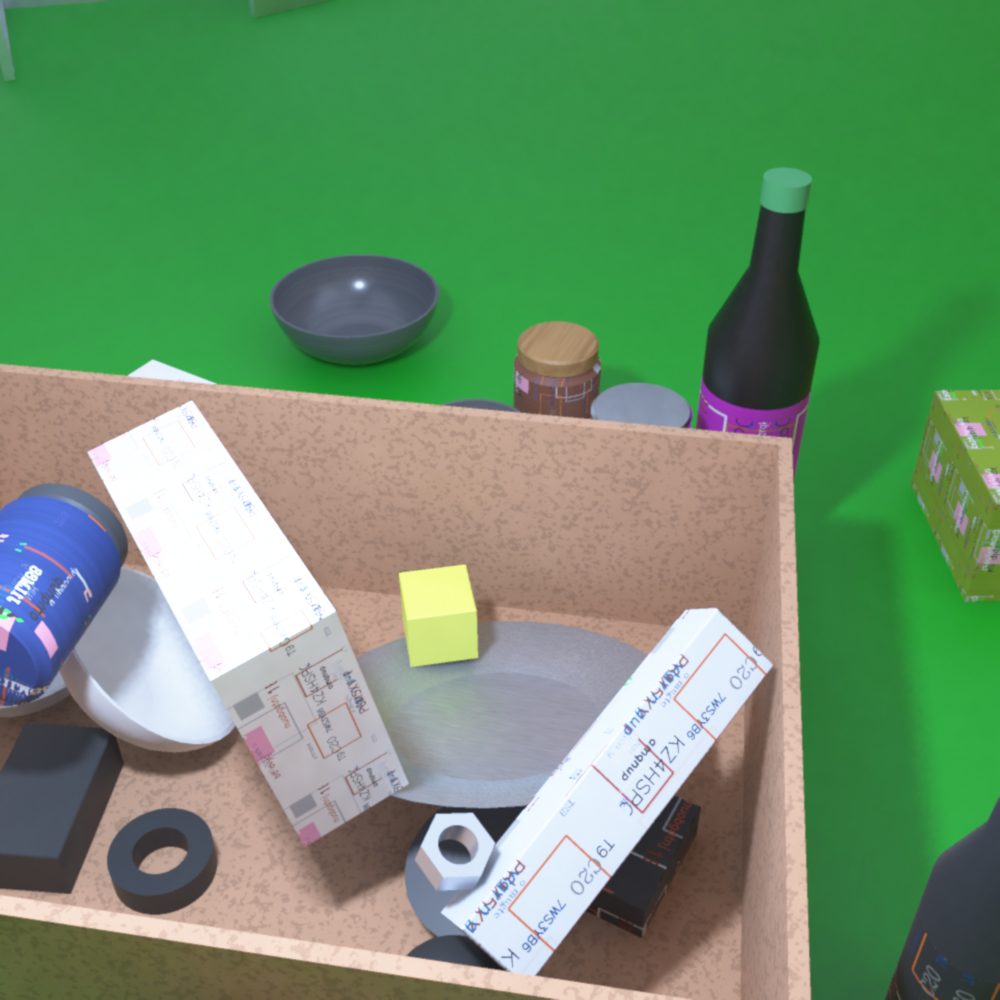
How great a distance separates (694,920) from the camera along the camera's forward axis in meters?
0.706

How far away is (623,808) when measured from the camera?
0.615 meters

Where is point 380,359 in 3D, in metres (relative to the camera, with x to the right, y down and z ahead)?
(-0.110, -0.129, 1.145)

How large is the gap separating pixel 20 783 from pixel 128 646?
0.123 m

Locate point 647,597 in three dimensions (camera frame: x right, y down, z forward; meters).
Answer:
(0.104, 0.069, 0.879)

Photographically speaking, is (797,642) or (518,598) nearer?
(797,642)

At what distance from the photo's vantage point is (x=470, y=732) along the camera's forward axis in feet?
2.475

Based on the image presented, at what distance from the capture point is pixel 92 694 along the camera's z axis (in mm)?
725

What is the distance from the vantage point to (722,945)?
69.4 cm

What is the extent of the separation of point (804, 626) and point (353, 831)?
35.7 centimetres

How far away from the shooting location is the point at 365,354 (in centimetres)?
112.3

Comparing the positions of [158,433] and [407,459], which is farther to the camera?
[407,459]

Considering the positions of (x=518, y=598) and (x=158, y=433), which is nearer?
(x=158, y=433)

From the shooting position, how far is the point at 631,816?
2.019ft

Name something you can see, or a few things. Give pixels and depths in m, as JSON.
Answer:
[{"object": "box", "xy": [608, 791], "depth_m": 0.613}]

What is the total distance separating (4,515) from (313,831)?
9.74 inches

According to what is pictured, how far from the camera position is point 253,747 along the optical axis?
0.592 metres

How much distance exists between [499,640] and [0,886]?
1.118ft
